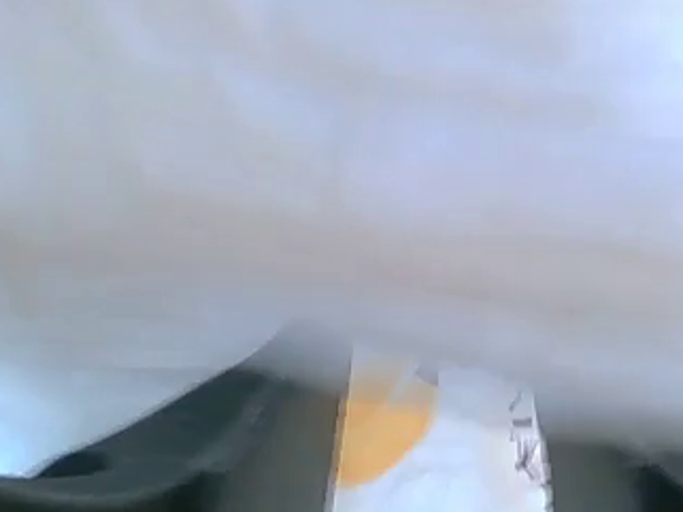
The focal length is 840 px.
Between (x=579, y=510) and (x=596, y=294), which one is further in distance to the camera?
(x=596, y=294)

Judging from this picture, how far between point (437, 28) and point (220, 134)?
0.053 meters

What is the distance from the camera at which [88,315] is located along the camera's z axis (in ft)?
0.618

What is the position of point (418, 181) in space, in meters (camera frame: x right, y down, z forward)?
(0.018, -0.017, 0.189)

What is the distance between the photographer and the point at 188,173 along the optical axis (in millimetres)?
185

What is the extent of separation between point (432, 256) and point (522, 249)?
21 mm

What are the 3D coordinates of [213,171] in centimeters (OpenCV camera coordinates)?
(-2.7, -1.9, 18.6)

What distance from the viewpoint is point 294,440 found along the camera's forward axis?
0.098m

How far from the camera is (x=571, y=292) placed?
0.640 feet

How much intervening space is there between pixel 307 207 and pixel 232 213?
0.016 metres

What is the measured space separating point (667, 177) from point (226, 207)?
4.02 inches

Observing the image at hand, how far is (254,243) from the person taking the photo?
18.9 centimetres

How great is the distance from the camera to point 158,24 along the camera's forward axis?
179 millimetres

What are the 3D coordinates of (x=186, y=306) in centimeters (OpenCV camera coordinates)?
(-3.4, 1.1, 19.1)

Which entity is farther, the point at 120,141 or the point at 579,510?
the point at 120,141

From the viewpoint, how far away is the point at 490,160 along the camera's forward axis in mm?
188

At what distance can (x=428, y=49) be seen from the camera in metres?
0.184

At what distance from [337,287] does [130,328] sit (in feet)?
0.149

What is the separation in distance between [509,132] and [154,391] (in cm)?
9.8

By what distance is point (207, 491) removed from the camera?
6.8 cm
